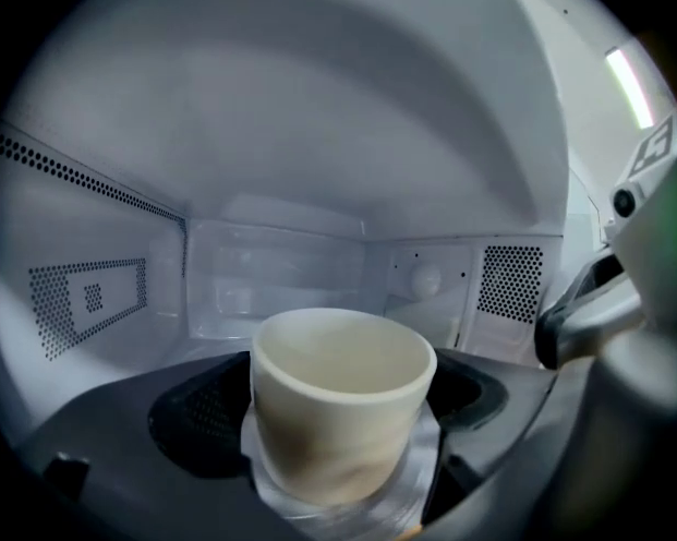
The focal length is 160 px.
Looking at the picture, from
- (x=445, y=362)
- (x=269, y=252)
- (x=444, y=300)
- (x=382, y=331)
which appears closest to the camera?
(x=445, y=362)

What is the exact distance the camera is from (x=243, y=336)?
23.1cm

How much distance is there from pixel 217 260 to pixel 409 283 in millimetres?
264

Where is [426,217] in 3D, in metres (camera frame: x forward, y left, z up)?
(0.170, -0.101, 0.061)

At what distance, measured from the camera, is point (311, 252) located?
256mm

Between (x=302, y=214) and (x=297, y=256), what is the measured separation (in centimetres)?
6.5

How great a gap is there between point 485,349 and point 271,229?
0.945 ft

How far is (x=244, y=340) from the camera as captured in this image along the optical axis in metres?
0.22

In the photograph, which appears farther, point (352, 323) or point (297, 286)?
point (297, 286)

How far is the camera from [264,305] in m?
0.24

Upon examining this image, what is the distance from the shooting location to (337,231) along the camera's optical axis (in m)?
0.26

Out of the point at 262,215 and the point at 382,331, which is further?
the point at 262,215

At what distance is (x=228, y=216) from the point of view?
0.20m

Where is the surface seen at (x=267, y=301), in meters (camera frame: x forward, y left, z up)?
(0.247, 0.112, -0.049)

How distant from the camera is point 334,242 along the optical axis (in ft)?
0.88

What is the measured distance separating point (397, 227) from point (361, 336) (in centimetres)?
16.4

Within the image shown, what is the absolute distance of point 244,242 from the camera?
0.22 m

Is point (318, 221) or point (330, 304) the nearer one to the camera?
point (318, 221)

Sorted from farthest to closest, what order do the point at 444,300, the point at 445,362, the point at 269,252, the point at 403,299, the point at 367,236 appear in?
the point at 367,236
the point at 269,252
the point at 403,299
the point at 444,300
the point at 445,362

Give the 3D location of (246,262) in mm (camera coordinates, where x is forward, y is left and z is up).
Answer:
(225, 135, 12)

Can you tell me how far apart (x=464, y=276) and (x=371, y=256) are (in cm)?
15.3

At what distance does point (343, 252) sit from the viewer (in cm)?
27.5

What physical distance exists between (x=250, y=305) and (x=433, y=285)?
25.4 centimetres
